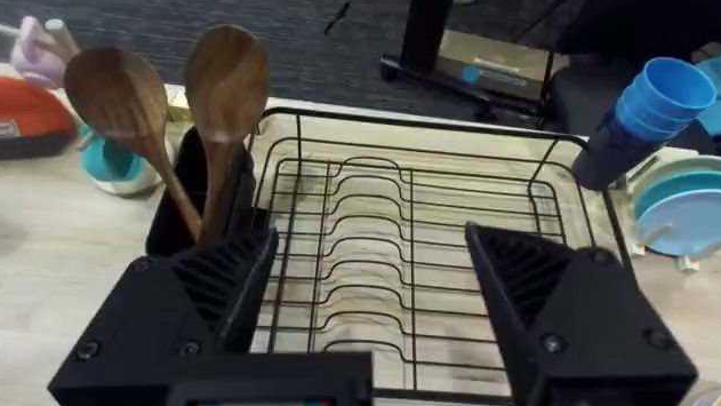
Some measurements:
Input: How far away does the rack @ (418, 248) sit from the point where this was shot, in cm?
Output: roughly 51.6 cm
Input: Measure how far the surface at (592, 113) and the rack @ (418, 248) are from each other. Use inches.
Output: roughly 40.5 in
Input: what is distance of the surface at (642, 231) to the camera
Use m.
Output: roughly 0.514 m
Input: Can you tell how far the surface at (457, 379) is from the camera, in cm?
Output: roughly 44.0 cm
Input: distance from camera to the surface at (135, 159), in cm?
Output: roughly 49.3 cm
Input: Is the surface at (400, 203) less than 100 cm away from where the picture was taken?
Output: yes
